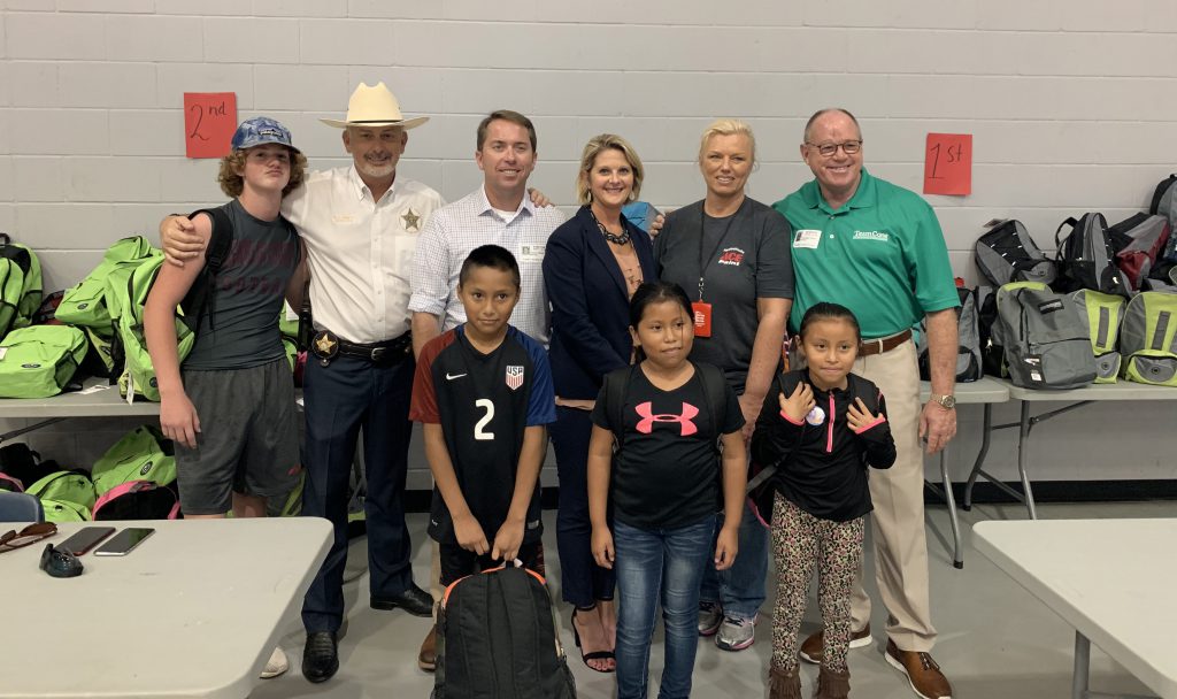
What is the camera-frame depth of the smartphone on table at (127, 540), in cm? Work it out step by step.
Edge pixels: (93, 553), (154, 531)
Real size across the line of sight ≈ 12.9 cm
Apparent size = √((154 − 93)² + (553 − 531)²) = 65 px
Focal length ≈ 830 px
Depth = focal length × real size ÷ apparent size = 830 × 12.9 ÷ 65 = 164.7 cm
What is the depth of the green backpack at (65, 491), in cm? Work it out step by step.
Edge pixels: (27, 487), (95, 499)
Real size across the line of sight ≈ 27.7 cm
Apparent size = √((95 − 27)² + (499 − 487)²) = 69 px
Depth = focal length × real size ÷ apparent size = 830 × 27.7 ÷ 69 = 333.2 cm
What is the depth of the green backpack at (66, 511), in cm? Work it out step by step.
Edge pixels: (43, 511), (90, 513)
Real size across the line of sight ≈ 17.7 cm
Apparent size = √((90 − 43)² + (513 − 511)²) = 47 px
Depth = focal length × real size ÷ apparent size = 830 × 17.7 ÷ 47 = 312.6 cm
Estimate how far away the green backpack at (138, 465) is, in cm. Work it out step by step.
Edge pixels: (91, 470), (173, 455)
Real size across the line of sight ≈ 33.7 cm
Apparent size = √((173 − 91)² + (470 − 455)²) = 83 px
Depth = focal length × real size ÷ apparent size = 830 × 33.7 ÷ 83 = 337.0 cm
